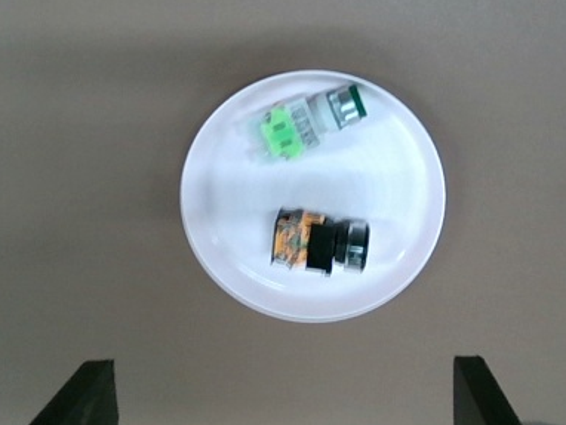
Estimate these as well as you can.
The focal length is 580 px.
1. What's the horizontal offset of the small bottle near (x=319, y=243) from the tool tip in this view, in cm? Spell it out.
One centimetre to the right
2. how far r the fingers from the plate near (x=230, y=224)
(in cm) Spell it out.
Twenty-seven centimetres
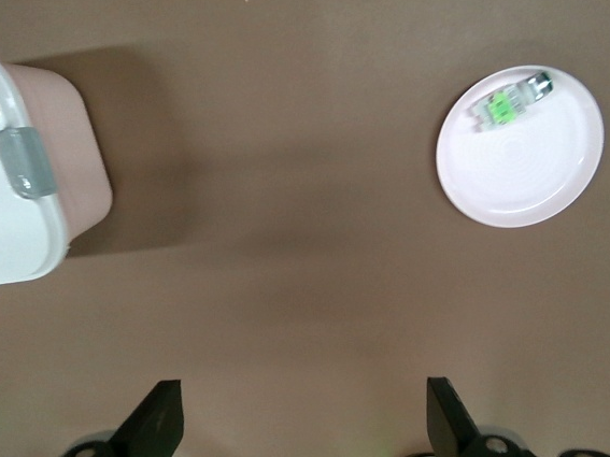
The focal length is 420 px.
3. What's the horizontal offset of the box near (x=17, y=222) from the tool tip in this view, in cm? Spell it out.
Thirty centimetres to the left
